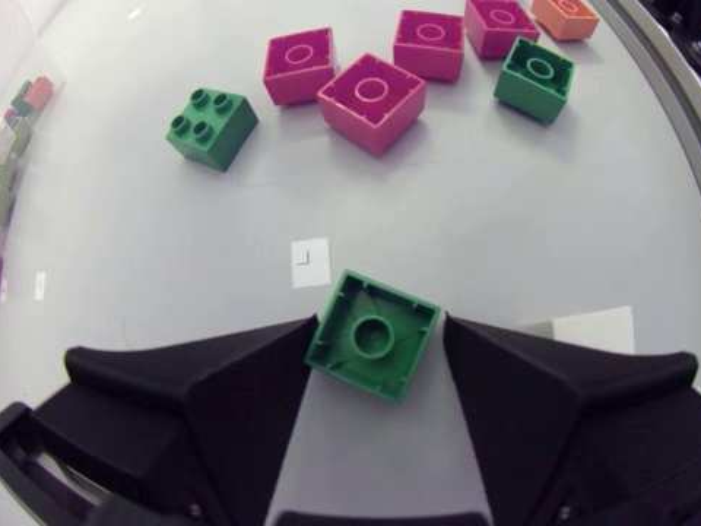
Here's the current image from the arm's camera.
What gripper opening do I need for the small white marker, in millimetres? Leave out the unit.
15
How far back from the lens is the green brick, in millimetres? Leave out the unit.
96
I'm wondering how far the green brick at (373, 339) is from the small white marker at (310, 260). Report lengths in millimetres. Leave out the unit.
44
